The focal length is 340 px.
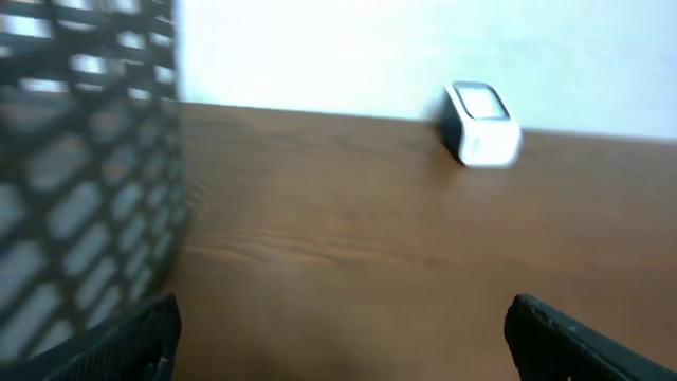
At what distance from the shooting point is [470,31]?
0.538 meters

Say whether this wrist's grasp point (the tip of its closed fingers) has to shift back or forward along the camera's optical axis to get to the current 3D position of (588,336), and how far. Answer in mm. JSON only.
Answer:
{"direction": "back", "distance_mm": 27}

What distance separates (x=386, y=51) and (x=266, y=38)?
0.189m

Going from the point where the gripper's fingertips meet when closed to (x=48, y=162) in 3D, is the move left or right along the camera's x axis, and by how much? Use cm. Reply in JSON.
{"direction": "left", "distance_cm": 10.3}

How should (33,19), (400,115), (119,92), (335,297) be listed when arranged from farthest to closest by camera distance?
(400,115) > (335,297) > (119,92) > (33,19)

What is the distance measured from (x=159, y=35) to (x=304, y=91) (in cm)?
39.2

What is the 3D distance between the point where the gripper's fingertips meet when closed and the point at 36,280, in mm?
113

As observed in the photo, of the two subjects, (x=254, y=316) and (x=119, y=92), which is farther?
(x=254, y=316)

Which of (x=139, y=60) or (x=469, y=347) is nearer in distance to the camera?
(x=139, y=60)

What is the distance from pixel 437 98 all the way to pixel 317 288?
43.2cm

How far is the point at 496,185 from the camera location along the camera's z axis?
18.32 inches

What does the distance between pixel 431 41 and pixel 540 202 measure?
29.5 cm

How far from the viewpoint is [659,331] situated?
297 millimetres

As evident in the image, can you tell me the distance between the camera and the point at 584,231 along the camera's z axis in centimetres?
40.5

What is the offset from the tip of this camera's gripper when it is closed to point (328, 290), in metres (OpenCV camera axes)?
(-0.010, 0.051, 0.199)

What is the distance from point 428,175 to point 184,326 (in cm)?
34.2

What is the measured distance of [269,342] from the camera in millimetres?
250

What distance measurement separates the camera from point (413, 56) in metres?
0.554

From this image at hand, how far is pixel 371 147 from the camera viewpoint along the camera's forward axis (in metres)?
0.513

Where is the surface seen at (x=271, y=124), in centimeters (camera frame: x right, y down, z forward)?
(-10.9, -10.5, 53.9)

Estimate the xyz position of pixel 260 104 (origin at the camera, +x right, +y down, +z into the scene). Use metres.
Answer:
(-0.136, -0.147, 0.581)

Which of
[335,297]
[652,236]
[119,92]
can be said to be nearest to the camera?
[119,92]

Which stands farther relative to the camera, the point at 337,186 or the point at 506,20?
the point at 506,20

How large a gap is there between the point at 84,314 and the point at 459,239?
1.060 ft

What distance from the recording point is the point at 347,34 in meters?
0.529

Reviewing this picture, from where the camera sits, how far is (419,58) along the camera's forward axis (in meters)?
0.557

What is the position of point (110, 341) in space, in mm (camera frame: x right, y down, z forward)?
(-48, 32, 71)
